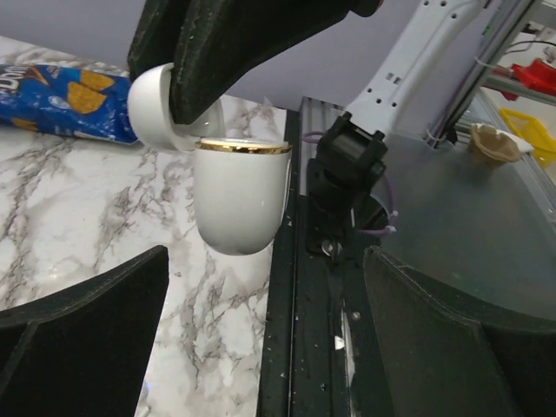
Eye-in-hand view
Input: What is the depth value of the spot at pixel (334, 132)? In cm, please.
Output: 42.2
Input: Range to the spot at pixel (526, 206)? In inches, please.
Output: 26.7
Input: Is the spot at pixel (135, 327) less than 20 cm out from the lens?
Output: yep
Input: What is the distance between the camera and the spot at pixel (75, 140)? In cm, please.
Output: 49.4
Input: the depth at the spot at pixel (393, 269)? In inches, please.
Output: 4.5
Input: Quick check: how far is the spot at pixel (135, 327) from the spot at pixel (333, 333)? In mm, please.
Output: 320
